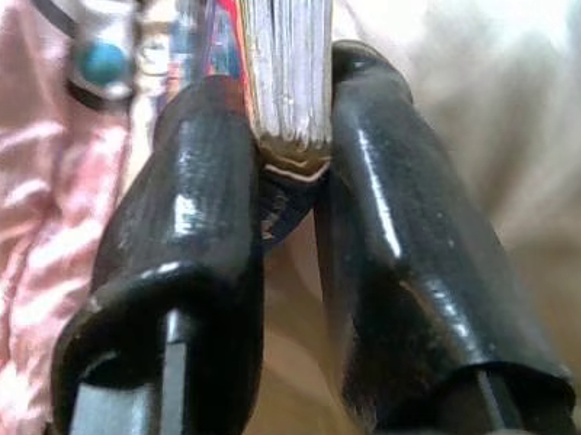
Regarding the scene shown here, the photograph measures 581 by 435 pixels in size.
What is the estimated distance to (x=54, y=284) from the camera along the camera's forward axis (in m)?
0.338

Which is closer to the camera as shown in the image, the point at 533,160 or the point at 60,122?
the point at 533,160

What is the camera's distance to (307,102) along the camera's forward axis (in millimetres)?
70

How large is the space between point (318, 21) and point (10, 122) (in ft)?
1.042

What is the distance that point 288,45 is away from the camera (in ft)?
0.228

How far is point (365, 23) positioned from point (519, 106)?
78mm

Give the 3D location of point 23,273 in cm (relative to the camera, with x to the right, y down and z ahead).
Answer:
(-16.2, 3.4, 34.6)

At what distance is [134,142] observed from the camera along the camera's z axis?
338 mm

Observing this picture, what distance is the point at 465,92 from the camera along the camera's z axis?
18.8 cm

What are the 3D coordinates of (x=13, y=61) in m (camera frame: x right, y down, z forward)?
(-0.166, -0.093, 0.331)

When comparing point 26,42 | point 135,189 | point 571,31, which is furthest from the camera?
point 26,42

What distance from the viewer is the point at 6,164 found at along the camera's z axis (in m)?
0.340

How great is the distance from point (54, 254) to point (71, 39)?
131 mm

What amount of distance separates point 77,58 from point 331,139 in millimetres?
316

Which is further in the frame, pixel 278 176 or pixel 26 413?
pixel 26 413

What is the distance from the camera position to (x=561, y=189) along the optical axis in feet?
0.541

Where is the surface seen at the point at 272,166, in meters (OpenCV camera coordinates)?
(-0.003, -0.006, 0.071)

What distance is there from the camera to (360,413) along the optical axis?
0.081 m

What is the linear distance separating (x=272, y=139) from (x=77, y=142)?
0.306m

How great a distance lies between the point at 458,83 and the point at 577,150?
1.76 inches

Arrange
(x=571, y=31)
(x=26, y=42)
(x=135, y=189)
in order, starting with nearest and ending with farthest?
1. (x=135, y=189)
2. (x=571, y=31)
3. (x=26, y=42)

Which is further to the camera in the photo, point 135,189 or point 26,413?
point 26,413

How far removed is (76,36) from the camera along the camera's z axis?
34.2 cm
